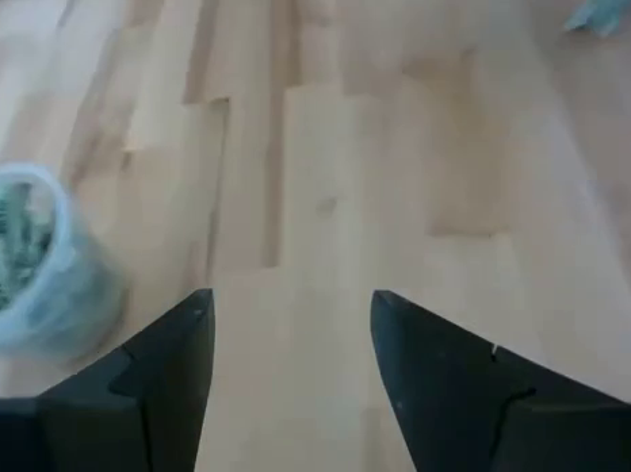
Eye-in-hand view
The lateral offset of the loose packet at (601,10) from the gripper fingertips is 225 millimeters right.
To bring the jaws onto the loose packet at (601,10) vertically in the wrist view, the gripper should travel 97 millimeters up.
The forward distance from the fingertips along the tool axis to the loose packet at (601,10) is 233 millimeters.
